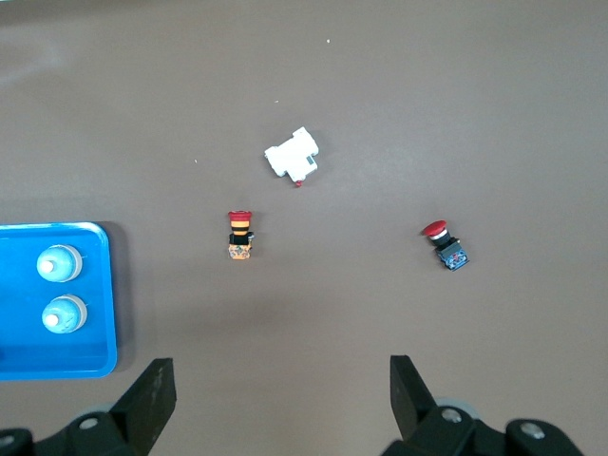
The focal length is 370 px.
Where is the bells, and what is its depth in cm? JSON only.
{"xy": [57, 262], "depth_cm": 59.0}
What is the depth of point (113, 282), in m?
0.63
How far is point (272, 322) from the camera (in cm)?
63.0
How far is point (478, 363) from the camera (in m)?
0.62
